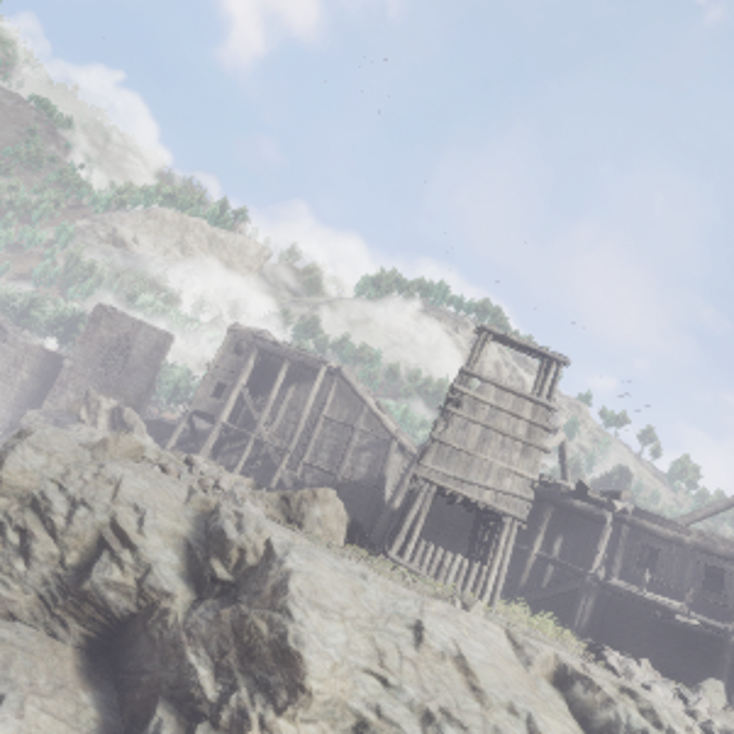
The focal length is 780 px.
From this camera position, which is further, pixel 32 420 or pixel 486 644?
pixel 32 420

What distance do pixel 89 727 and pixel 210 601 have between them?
123 inches

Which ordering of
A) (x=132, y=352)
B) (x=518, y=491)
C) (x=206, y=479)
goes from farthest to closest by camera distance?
(x=132, y=352), (x=518, y=491), (x=206, y=479)

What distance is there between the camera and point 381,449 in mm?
45330

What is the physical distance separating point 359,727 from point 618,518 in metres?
19.2

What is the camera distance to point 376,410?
46.0 metres

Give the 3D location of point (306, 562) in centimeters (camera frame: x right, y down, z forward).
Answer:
(-128, 413, 1720)

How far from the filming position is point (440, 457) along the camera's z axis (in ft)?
83.5

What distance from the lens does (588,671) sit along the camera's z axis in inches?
759

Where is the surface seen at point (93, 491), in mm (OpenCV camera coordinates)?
(-6351, 2866, 18669)

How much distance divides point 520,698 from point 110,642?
8.85 meters

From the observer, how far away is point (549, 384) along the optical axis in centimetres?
2636

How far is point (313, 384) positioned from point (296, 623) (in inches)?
1178

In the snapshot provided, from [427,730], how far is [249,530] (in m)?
5.51

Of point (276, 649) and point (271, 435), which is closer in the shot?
point (276, 649)

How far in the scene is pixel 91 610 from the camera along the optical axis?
17.4m

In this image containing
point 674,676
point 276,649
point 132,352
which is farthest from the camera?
point 132,352

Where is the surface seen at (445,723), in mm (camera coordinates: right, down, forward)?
(1533, 6860, 15905)

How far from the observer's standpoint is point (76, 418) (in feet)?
147

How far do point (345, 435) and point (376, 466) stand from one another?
2.71m

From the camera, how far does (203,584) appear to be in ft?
57.6

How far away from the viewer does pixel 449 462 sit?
2541cm

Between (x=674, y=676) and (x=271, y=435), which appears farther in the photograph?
(x=271, y=435)
